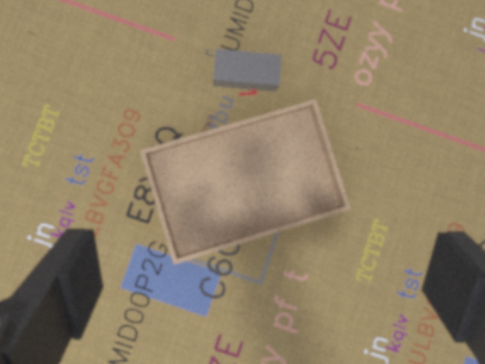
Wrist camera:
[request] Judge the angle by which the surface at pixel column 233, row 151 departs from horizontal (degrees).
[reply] 0 degrees
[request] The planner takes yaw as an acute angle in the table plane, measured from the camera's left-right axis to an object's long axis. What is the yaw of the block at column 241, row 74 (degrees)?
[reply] 4 degrees
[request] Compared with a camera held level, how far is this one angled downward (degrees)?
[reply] 84 degrees
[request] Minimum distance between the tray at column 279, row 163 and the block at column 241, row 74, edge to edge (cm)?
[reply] 2.4cm
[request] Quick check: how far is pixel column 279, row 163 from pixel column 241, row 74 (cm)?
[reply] 9.9cm
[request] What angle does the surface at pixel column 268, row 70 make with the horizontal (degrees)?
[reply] 0 degrees
